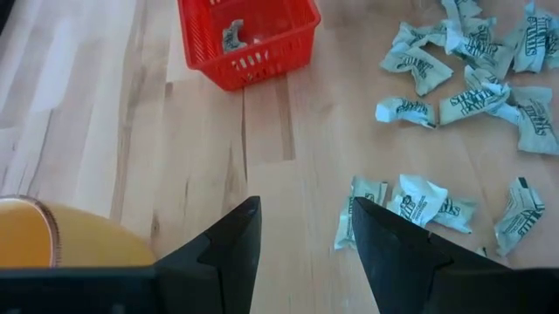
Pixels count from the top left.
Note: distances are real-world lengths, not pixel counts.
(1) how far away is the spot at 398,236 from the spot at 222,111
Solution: around 0.229 m
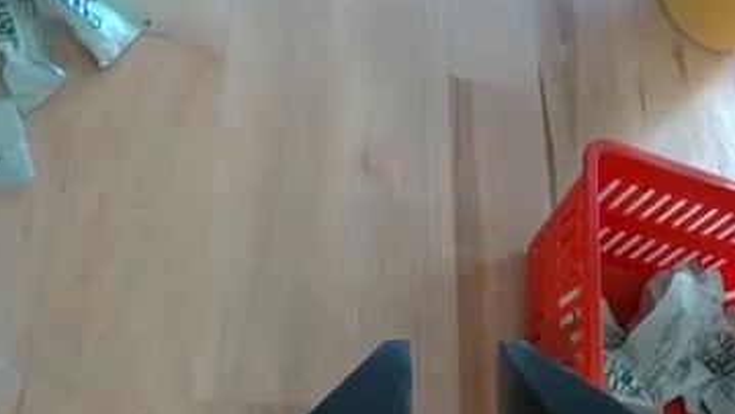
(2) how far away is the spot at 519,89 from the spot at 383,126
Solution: around 0.068 m
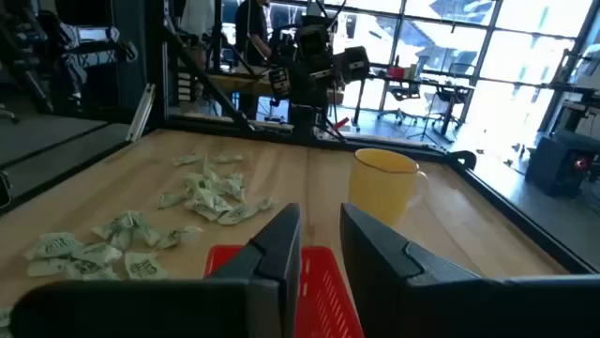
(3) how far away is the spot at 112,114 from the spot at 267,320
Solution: around 0.903 m
